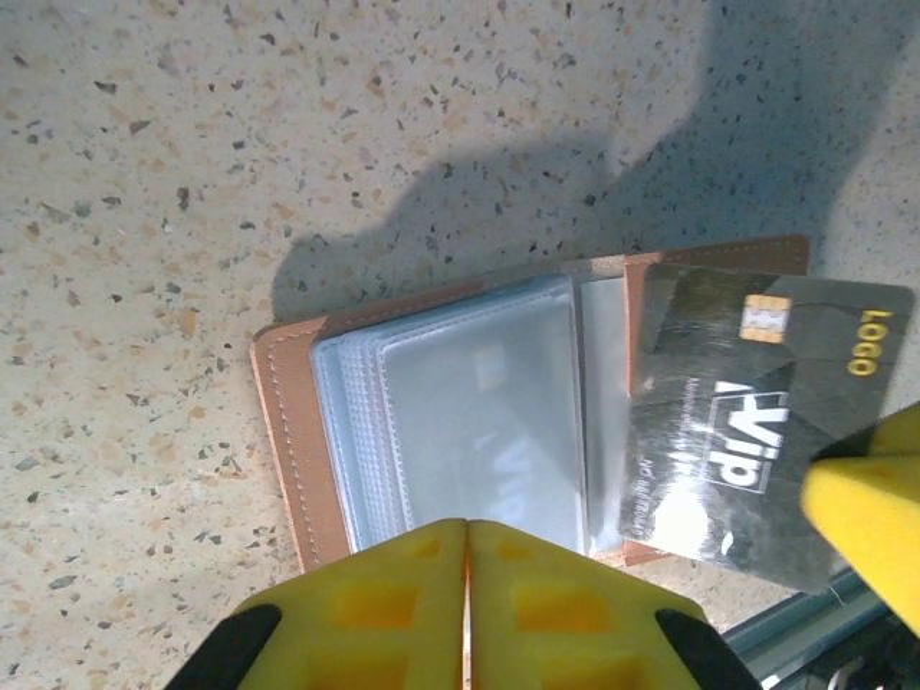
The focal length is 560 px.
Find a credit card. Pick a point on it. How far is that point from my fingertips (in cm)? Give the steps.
Where the fingertips would meet: at (467, 549), depth: about 9.3 cm
Credit card: at (762, 367), depth: about 12.7 cm
Ahead = object depth - fingertip depth = 12.7 - 9.3 = 3.4 cm
Right of the fingertips: about 6.8 cm
Down from the fingertips: about -2.9 cm
Distance = sqrt(ahead^2 + right^2 + down^2) = sqrt(3.4^2 + 6.8^2 + (-2.9)^2) = 8.1 cm
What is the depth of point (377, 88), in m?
0.122
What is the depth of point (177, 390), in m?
0.116
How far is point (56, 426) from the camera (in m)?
0.107
